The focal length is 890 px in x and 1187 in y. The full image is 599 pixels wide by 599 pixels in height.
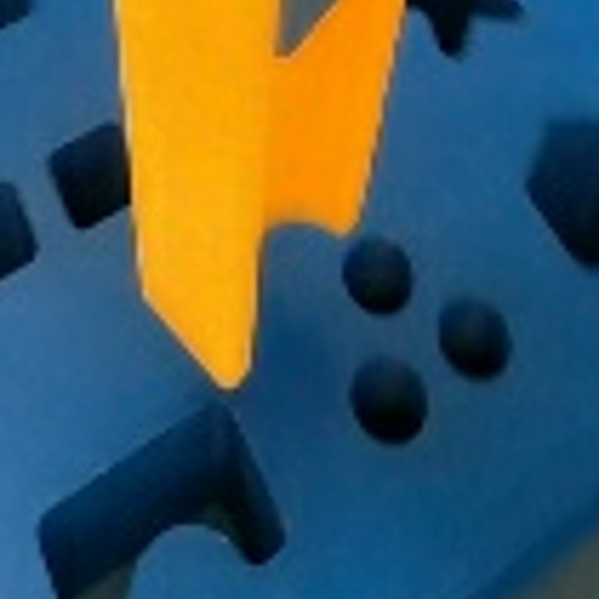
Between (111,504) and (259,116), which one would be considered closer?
(259,116)

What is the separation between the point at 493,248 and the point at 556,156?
43mm

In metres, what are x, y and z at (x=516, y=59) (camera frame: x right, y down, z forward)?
(0.065, -0.055, 0.272)

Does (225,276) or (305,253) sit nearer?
(225,276)

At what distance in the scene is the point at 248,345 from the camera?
185 mm

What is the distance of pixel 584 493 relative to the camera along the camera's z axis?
8.67 inches

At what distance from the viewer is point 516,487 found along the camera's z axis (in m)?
0.219

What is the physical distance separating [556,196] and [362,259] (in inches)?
2.87

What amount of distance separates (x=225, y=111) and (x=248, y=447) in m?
0.098

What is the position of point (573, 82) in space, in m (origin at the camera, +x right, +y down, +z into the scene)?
(0.081, -0.049, 0.270)

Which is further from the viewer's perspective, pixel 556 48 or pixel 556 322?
pixel 556 48

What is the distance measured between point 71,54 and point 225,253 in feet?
0.408

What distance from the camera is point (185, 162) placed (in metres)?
0.149

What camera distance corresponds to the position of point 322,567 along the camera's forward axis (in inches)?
8.18

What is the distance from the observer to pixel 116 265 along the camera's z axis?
233mm

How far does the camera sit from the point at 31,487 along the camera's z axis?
0.680ft

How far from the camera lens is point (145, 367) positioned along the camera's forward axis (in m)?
0.222

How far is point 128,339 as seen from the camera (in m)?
0.225

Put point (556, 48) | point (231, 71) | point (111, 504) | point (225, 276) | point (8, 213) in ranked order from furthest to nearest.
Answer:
point (556, 48) > point (8, 213) > point (111, 504) > point (225, 276) > point (231, 71)

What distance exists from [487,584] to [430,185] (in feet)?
0.266

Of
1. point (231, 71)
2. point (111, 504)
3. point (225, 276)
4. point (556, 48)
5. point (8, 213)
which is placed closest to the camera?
point (231, 71)

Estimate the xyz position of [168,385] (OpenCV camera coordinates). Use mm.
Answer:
(-32, 15, 221)

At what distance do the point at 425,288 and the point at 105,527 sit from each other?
9.4 centimetres
